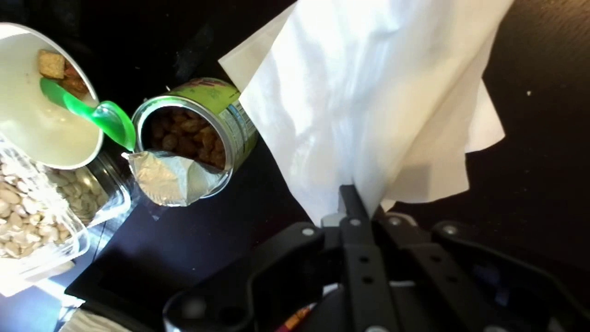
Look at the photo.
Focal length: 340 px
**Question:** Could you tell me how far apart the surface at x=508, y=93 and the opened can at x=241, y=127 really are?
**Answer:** 0.203 m

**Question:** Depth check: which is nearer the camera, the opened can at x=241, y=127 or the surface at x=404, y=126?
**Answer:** The surface at x=404, y=126

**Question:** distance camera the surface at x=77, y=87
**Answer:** 0.307 m

